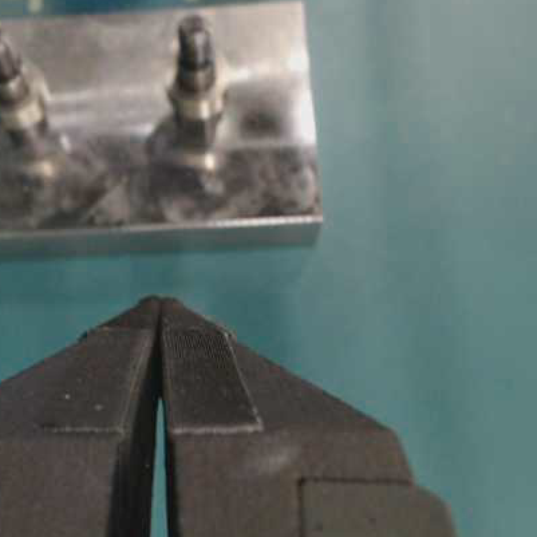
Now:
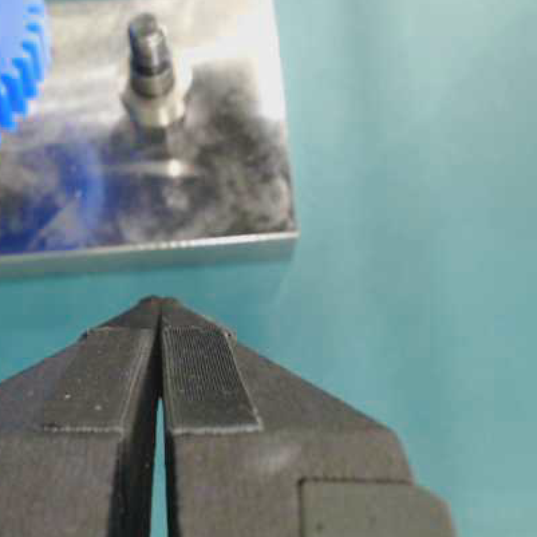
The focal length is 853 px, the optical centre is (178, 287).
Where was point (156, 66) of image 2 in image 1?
[200, 62]
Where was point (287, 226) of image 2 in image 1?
[313, 211]
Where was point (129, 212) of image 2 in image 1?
[170, 195]
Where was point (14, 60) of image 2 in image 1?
moved
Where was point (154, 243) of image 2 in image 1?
[192, 222]
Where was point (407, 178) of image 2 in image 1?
[423, 175]
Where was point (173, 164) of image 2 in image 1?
[211, 153]
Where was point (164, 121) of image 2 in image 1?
[204, 114]
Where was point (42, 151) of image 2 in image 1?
[93, 141]
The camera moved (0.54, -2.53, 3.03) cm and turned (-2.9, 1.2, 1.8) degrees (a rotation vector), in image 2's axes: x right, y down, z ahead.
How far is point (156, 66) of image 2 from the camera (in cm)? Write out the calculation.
Match in image 1: (200, 62)
Lens distortion: small
With the camera's turn undone = (200, 62) rotated by (2.9, -1.2, -1.8) degrees = (174, 15)
Disparity in y = 15 - 66 = -51 px
Pixels from centre = 15 - 287 = -272 px
Depth = (focal length * move down - pixels from centre * move ahead) / disparity = (853 * (-2.53) - (-272) * 3.03) / (-51) = (-2158.09 - (-824.16)) / (-51) = -1333.93 / (-51) = 26.2 cm
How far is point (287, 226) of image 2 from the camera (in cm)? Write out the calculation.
Match in image 1: (313, 211)
Lens distortion: small
With the camera's turn undone = (313, 211) rotated by (2.9, -1.2, -1.8) degrees = (292, 164)
Disparity in y = 164 - 226 = -62 px
Pixels from centre = 164 - 287 = -123 px
Depth = (focal length * move down - pixels from centre * move ahead) / disparity = (853 * (-2.53) - (-123) * 3.03) / (-62) = (-2158.09 - (-372.69)) / (-62) = -1785.4 / (-62) = 28.8 cm
